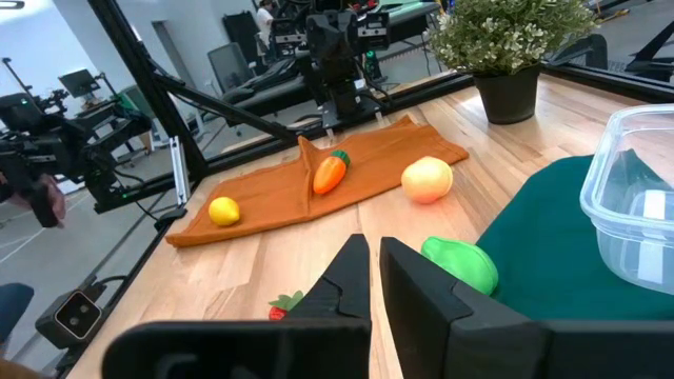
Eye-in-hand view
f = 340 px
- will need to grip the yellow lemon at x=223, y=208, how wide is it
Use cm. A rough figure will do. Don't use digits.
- Four centimetres.
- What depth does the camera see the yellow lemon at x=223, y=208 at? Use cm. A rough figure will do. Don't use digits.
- Fifty centimetres.
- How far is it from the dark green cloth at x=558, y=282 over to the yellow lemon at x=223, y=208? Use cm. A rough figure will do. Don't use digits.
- Forty-two centimetres.
